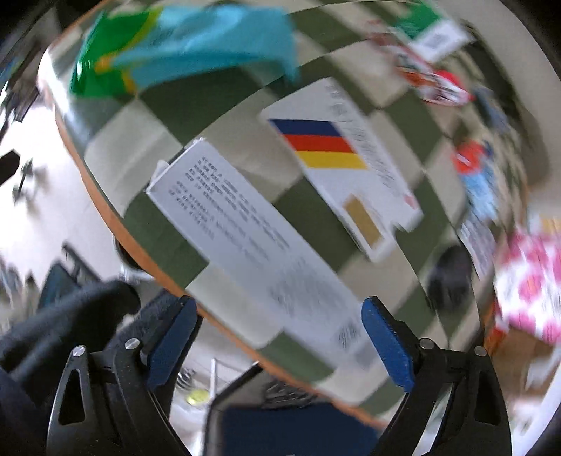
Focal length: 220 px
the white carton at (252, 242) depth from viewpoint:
13 centimeters.
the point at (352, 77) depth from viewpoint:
12 centimeters.
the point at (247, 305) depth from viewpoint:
13 centimeters.
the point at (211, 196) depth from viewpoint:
12 centimeters.
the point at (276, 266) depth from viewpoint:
13 centimeters.
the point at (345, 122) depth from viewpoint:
13 centimeters.
